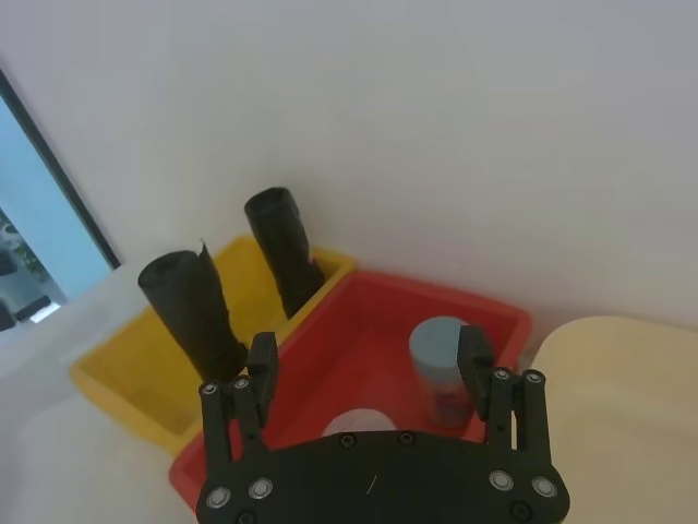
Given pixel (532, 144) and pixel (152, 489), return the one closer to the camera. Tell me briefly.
Pixel (532, 144), I think.
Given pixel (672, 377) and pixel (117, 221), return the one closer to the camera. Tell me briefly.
Pixel (672, 377), I think.
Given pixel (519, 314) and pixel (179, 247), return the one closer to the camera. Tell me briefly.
Pixel (519, 314), I think.
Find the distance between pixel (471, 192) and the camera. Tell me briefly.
Looks like 13.1 in.
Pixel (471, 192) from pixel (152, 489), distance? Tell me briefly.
I get 14.2 in.
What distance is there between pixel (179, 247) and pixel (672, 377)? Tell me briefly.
I get 24.6 in.
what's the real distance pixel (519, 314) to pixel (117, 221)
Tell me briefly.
I get 26.9 in.
